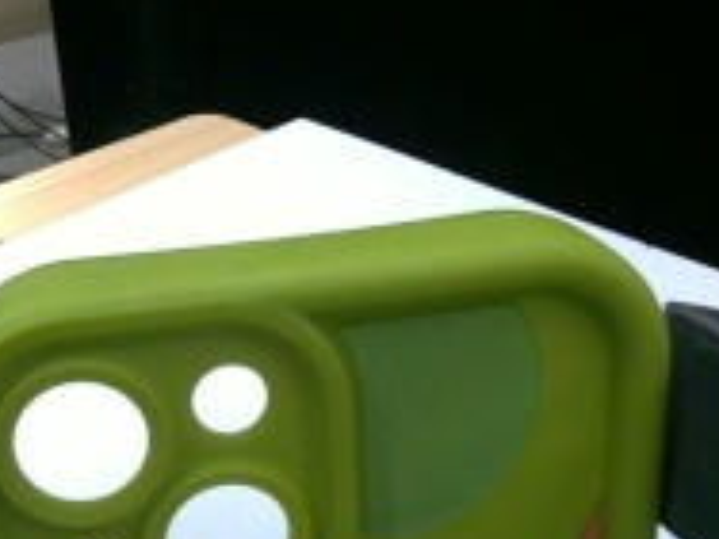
Find the depth of the spot at pixel (414,311). Use millimeters.
Relative to the camera, the spot at pixel (414,311) sits at a depth of 90mm.
Could you estimate how far the spot at pixel (51,284) is from the camera? Use millimeters.
The camera is separated from the spot at pixel (51,284) by 83mm.
camera to the spot at pixel (560,24) longer than camera to the spot at pixel (246,200)? Return a boolean.
true
The spot at pixel (395,59) vs the spot at pixel (709,208): is the first one nearer the camera? Return a boolean.
false
